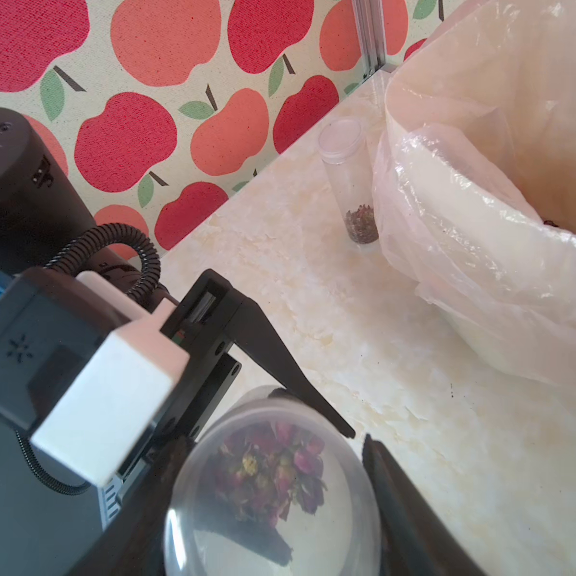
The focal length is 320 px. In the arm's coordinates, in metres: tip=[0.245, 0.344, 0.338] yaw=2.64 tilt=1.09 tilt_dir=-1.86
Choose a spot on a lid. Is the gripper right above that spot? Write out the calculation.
Lid: at (341, 138)
Going straight down, the gripper lands at: (273, 461)
Gap right in the picture ≈ 0.025 m
Gap up in the picture ≈ 0.320 m
Picture right, in the arm's axes = (cos(yaw), sin(yaw)) = (cos(2.64), sin(2.64)) = (-0.877, 0.481)
Picture up, in the arm's axes = (-sin(yaw), cos(yaw)) = (-0.481, -0.877)
Move = gap right × picture right + gap up × picture up = 0.025 × (-0.877, 0.481) + 0.320 × (-0.481, -0.877) = (-0.176, -0.269) m
Goal = tip + move = (0.245, 0.344) + (-0.176, -0.269) = (0.069, 0.075) m
Length of the move = √((-0.176)² + (-0.269)²) = 0.321 m
Lined up (within 0.02 m)? 0.321 ≥ 0.02, so no
